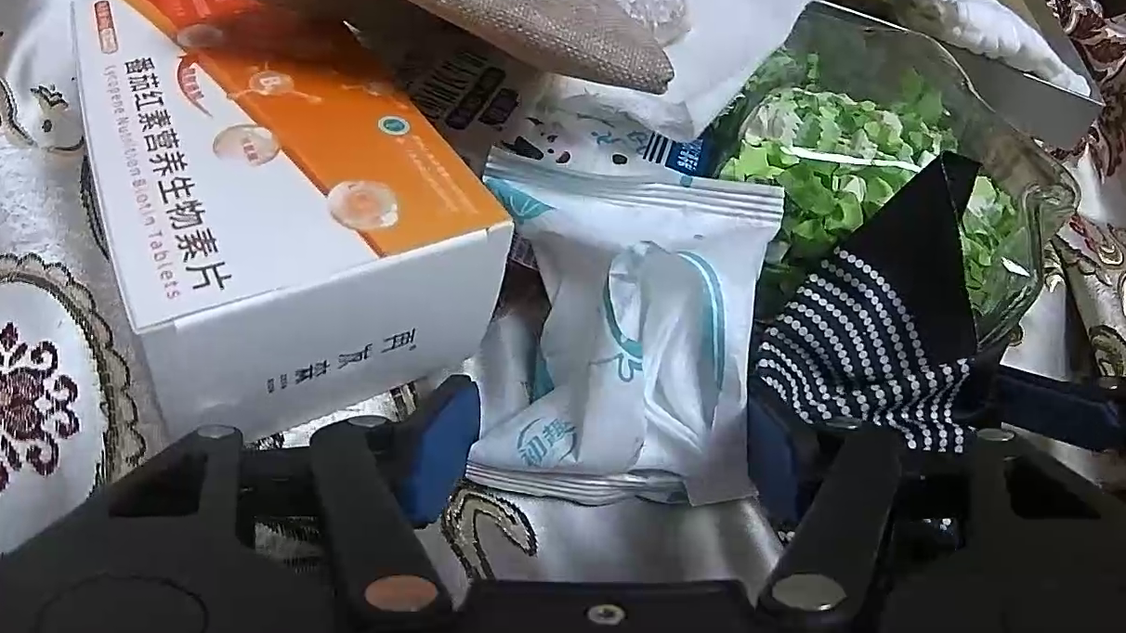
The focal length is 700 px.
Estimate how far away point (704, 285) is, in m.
0.152
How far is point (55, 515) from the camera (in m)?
0.086
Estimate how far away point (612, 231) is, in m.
0.157
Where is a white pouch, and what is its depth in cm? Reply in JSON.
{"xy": [632, 397], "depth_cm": 14.3}
